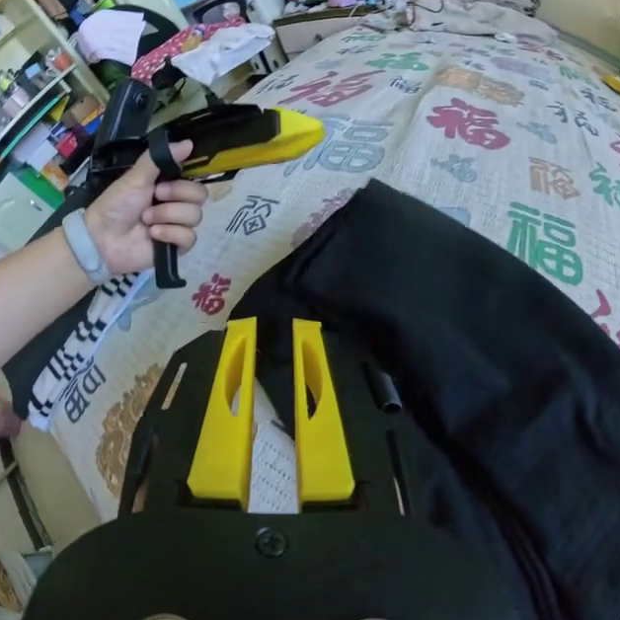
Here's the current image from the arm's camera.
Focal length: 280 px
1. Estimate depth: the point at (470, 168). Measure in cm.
27.9 centimeters
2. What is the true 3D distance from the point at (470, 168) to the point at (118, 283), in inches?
17.7 inches
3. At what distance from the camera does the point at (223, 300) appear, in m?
0.272 meters
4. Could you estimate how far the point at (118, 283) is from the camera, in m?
0.293 meters
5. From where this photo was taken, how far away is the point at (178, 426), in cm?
6.7 centimeters
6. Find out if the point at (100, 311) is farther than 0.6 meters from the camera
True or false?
false
